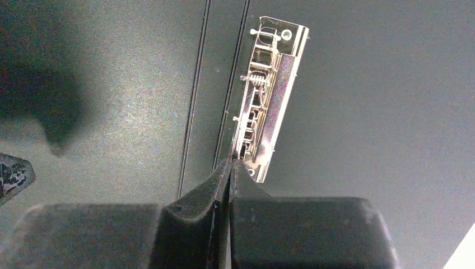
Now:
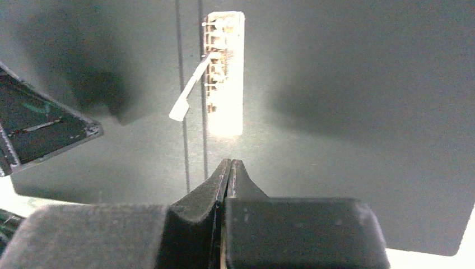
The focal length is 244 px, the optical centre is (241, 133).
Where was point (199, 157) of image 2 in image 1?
hidden
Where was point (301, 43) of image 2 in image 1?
[366, 85]
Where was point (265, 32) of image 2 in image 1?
[329, 62]
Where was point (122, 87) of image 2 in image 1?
[80, 99]
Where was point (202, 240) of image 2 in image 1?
on the gripper
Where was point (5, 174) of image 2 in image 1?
moved
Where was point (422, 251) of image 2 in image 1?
out of view
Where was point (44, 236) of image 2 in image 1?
on the gripper
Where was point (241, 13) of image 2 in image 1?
[307, 29]
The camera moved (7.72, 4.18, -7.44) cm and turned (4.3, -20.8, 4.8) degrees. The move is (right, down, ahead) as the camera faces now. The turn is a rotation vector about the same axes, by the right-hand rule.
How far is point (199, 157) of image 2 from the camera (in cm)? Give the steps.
In image 1: hidden, so can't triangulate
Depth ~ 23.9 cm
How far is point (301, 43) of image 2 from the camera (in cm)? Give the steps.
In image 1: (366, 85)
Lens distortion: small
With the camera's turn undone = (366, 85) rotated by (-4.3, 20.8, -4.8) degrees = (501, 74)
Disparity in x = 501 - 301 = 200 px
Pixels from centre = 501 - 241 = 260 px
Depth = (focal length * move right - pixels from centre * move ahead) / disparity = (244 * 7.72 - 260 * (-7.44)) / 200 = (1883.68 - (-1934.4)) / 200 = 3818.08 / 200 = 19.1 cm
